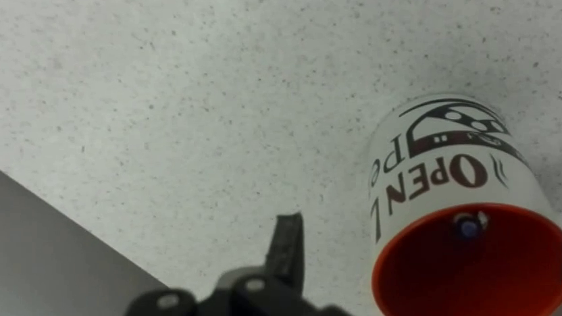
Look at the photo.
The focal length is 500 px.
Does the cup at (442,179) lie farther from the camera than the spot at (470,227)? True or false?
False
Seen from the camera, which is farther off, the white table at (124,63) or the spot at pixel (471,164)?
The white table at (124,63)
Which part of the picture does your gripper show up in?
The bottom, left of centre
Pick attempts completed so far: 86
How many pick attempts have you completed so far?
You have completed 86 pick attempts so far.
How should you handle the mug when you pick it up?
Grip it gently, since it may break
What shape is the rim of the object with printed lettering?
Round
